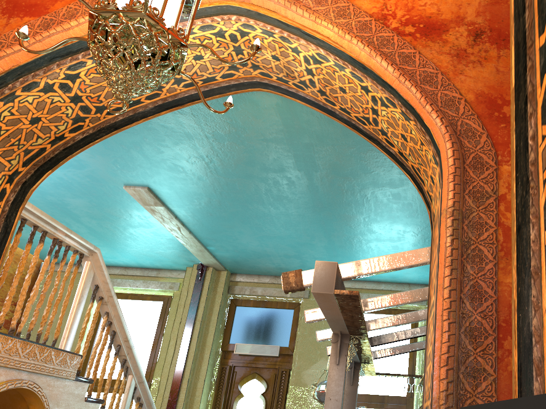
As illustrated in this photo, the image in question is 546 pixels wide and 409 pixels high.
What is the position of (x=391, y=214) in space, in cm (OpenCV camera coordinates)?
(173, 15, 765)

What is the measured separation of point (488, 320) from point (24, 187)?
416cm

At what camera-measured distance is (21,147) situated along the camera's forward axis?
4.98 metres

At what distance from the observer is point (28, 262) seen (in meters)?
12.3

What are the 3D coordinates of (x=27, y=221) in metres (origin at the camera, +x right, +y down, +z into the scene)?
(-2.17, 0.17, 5.50)

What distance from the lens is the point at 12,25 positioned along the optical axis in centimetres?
454

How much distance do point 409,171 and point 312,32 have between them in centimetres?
140

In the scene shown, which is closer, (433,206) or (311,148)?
(433,206)

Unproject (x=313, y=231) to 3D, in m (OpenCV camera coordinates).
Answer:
(0.67, 0.44, 8.74)

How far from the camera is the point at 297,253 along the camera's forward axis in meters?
9.87

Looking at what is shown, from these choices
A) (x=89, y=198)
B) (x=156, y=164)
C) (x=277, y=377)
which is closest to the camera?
(x=156, y=164)

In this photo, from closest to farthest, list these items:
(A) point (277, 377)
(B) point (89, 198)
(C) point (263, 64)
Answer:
(C) point (263, 64) → (B) point (89, 198) → (A) point (277, 377)

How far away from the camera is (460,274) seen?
3.00m

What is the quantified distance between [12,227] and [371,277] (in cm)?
703

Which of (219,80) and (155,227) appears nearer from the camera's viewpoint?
(219,80)

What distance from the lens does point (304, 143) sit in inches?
244

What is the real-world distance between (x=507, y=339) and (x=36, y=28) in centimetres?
404

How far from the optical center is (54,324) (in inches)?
477

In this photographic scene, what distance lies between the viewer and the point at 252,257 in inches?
412

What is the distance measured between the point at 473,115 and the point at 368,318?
7986 millimetres

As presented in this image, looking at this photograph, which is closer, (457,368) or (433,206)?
(457,368)

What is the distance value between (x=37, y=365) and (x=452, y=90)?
451cm

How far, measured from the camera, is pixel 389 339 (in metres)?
7.49
